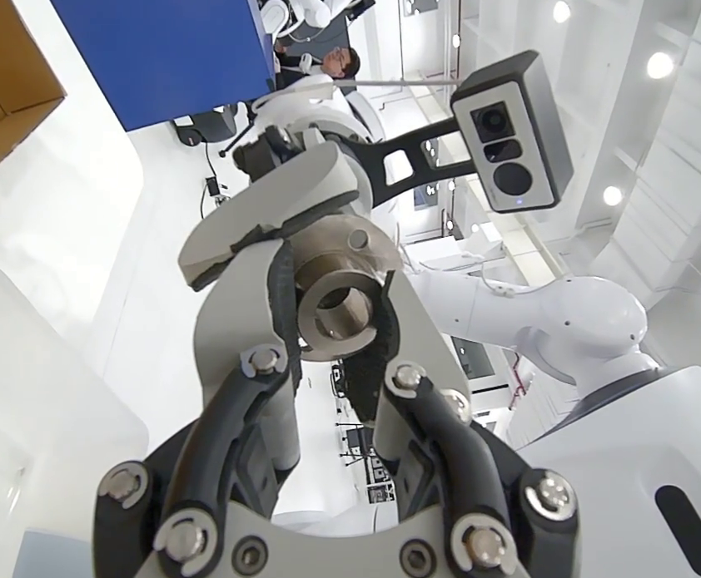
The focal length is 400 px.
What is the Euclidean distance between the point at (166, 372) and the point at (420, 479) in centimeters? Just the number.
188.5
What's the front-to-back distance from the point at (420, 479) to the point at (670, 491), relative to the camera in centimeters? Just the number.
25.4
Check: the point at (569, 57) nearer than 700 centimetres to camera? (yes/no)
Yes.
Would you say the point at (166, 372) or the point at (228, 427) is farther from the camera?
point at (166, 372)
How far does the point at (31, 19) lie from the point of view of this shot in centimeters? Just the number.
42.0
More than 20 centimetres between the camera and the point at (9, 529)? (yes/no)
Yes.
